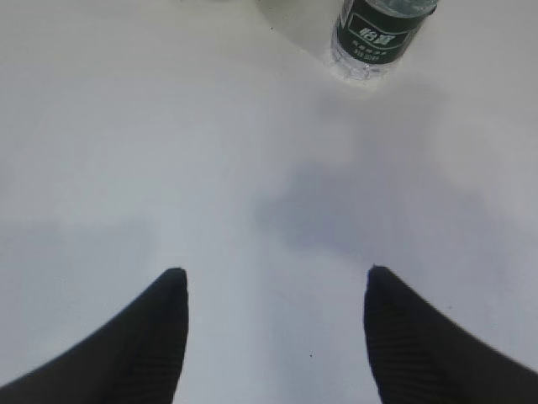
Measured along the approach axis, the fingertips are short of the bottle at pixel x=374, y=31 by 0.20 m.
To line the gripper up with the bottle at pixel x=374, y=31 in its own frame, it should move 0.07 m right and 0.07 m up.
